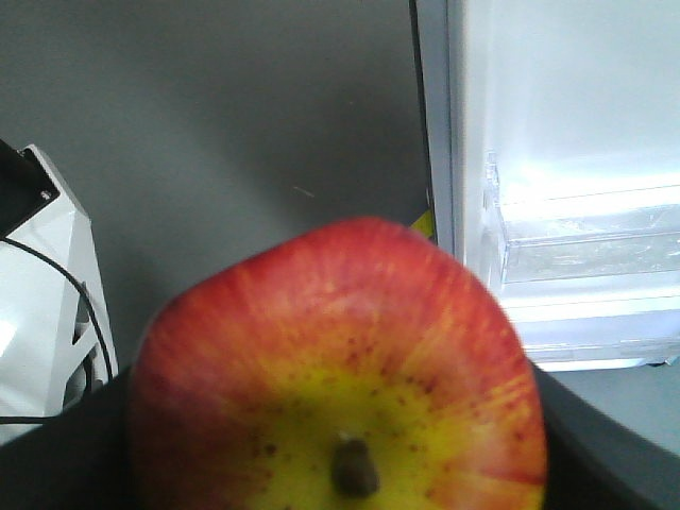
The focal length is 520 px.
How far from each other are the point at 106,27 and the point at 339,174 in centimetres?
94.4

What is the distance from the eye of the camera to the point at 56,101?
1602 millimetres

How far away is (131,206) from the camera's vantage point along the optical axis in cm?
148.3

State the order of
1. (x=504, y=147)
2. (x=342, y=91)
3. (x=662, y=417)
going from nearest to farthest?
(x=504, y=147)
(x=662, y=417)
(x=342, y=91)

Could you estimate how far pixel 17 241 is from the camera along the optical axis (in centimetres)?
46.6

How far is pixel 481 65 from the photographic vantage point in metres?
0.280

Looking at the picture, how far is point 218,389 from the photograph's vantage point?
7.5 cm

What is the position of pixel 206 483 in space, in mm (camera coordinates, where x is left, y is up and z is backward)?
(16, -29, -62)

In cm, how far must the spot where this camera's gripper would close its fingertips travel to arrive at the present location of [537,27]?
26.9

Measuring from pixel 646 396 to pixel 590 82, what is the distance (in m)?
0.720

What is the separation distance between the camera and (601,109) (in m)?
0.374

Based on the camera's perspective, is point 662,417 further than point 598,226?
Yes

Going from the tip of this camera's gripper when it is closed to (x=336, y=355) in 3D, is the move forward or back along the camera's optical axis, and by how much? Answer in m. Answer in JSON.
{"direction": "back", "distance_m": 0.044}

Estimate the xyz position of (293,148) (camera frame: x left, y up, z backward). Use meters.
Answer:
(0.134, 0.257, -1.460)

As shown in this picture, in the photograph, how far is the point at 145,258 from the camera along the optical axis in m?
1.360

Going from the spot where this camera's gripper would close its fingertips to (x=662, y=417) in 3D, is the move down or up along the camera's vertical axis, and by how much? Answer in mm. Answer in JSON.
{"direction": "down", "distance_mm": 260}

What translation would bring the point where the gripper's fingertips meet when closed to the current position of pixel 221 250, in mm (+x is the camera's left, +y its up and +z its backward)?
(307, 4, -1213)

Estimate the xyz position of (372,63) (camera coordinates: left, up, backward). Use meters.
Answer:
(-0.091, 0.530, -1.568)

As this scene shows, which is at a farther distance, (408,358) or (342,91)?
(342,91)

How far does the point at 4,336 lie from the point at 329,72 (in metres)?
1.291

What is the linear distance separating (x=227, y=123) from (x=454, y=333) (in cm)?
157.0

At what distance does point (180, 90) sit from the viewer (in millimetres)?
1688

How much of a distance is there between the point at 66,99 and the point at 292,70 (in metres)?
0.694

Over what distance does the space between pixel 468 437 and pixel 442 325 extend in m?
0.016

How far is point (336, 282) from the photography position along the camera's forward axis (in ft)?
0.261

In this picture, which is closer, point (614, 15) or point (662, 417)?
point (614, 15)

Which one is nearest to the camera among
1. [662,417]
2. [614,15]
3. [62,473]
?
[62,473]
